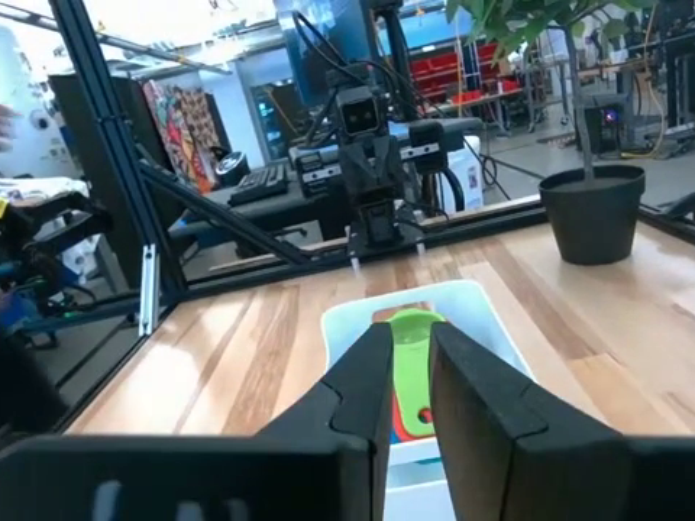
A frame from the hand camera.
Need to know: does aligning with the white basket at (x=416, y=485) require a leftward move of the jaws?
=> no
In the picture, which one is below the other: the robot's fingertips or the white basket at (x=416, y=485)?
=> the white basket at (x=416, y=485)
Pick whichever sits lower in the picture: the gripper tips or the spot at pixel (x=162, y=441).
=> the spot at pixel (x=162, y=441)
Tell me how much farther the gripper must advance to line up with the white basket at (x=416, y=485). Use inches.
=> 3.6 in
